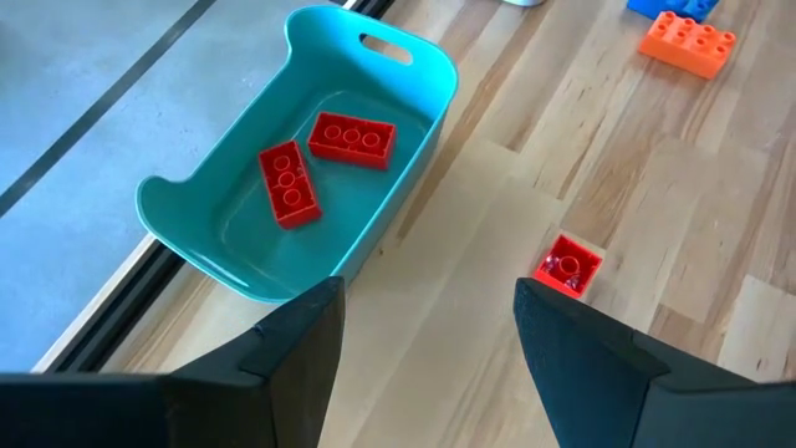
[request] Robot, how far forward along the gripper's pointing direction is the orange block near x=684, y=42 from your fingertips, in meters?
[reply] 0.27
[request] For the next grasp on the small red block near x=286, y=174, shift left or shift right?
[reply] left
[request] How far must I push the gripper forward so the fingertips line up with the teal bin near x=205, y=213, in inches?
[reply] 7
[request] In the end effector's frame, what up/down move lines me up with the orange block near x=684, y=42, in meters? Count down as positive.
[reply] -0.09
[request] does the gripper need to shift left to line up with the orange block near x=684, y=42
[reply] No.
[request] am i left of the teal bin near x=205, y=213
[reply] No.
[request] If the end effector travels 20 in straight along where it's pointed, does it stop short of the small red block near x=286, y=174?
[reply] No.
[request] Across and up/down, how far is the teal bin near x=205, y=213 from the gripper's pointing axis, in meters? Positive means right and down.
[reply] [-0.16, 0.04]
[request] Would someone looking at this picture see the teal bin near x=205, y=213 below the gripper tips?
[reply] No.
